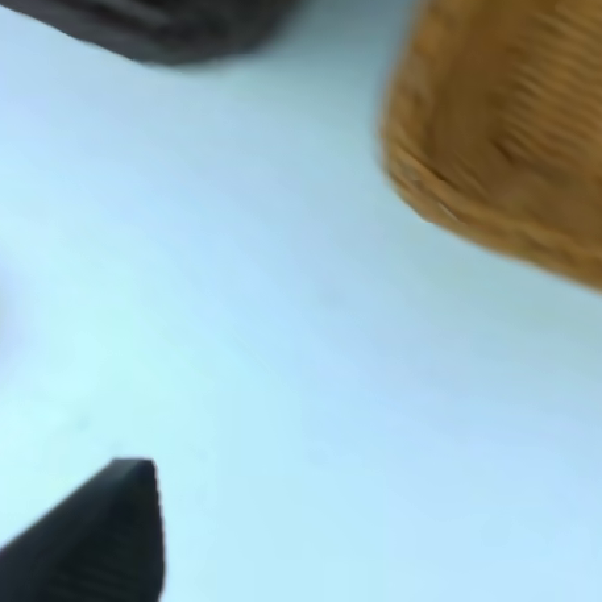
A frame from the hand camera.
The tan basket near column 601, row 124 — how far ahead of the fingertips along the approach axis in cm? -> approximately 20.5 centimeters
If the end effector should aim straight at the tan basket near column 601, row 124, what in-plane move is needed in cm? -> 7.8 centimeters to the right, 1.7 centimeters up
